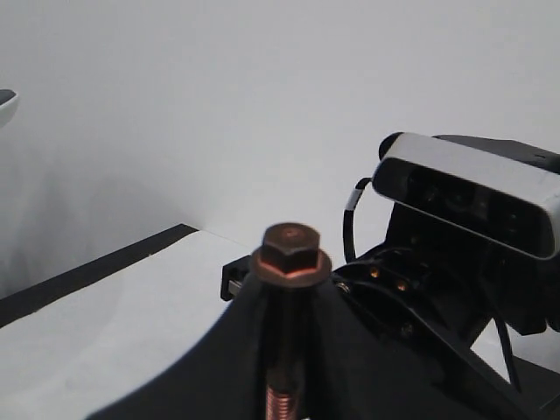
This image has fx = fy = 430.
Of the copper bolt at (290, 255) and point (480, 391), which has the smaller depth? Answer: copper bolt at (290, 255)
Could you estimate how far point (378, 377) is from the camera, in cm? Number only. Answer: 7.1
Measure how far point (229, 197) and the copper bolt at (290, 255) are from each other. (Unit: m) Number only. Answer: 0.768
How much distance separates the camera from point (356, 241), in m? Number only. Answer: 0.769
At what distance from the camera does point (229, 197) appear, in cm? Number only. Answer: 85.9
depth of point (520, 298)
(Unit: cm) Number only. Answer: 22.0
